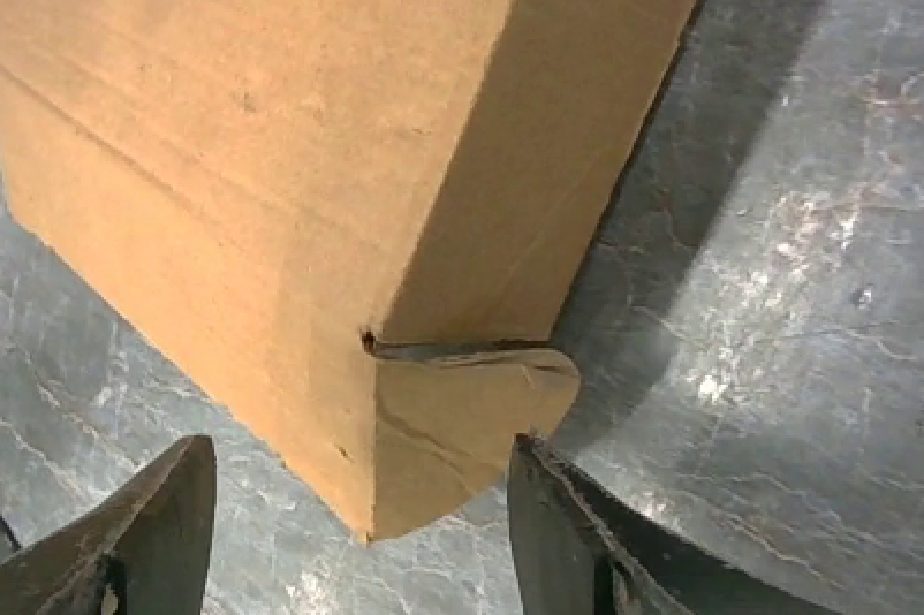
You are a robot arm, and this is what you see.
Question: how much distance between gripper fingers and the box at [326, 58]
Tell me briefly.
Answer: Distance from the fingertips to the box at [326, 58]: 6.4 centimeters.

